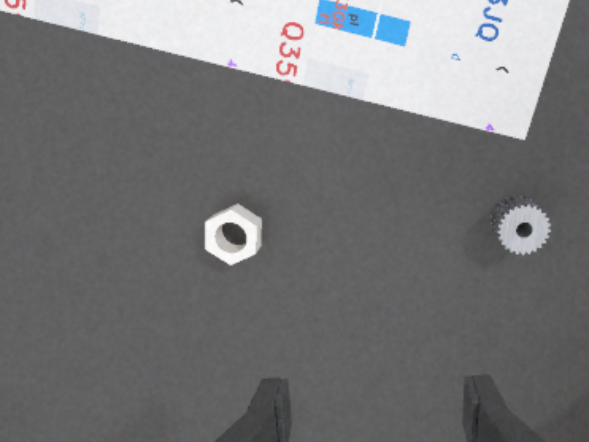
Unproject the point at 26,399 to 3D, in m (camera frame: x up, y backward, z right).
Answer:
(-0.106, -0.347, -0.156)

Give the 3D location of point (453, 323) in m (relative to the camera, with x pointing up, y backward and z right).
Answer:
(-0.057, -0.293, 0.089)

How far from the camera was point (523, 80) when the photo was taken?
0.253 meters

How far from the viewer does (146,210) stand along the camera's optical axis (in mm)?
302

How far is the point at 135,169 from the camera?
0.973ft

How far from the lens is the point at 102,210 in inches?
12.03

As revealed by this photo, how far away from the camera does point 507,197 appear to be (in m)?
0.268

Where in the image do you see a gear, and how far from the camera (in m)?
[524,232], 0.259 m

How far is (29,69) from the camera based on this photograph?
291 mm

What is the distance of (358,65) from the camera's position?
264 mm

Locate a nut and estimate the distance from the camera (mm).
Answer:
(227, 247), 293 mm

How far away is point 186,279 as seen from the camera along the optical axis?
0.309 m
